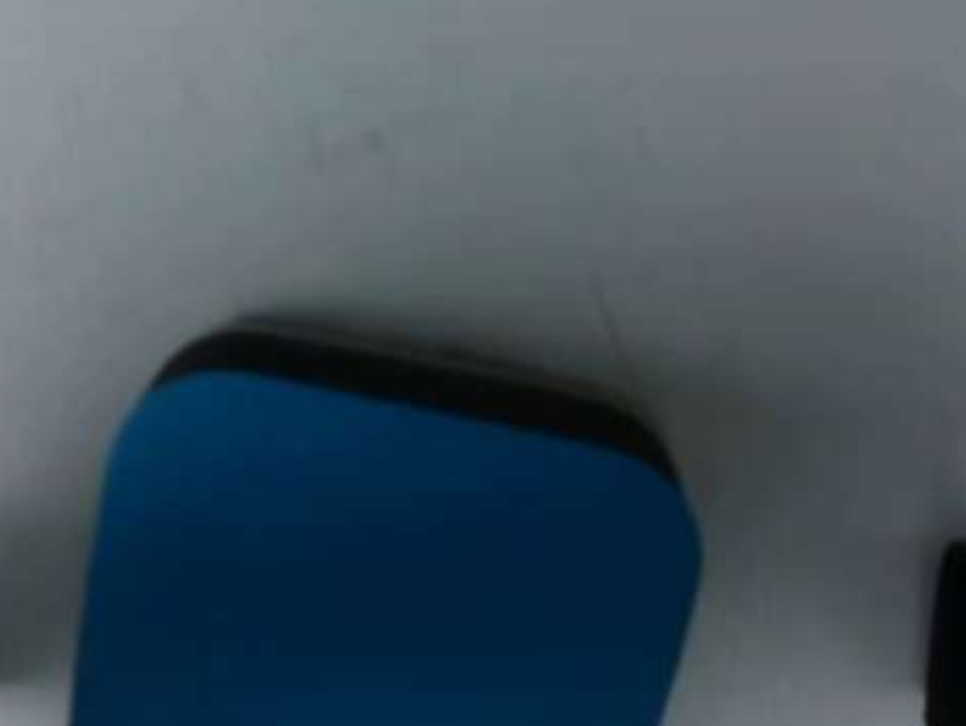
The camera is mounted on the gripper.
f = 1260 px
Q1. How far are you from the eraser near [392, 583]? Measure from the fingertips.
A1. 9 mm.

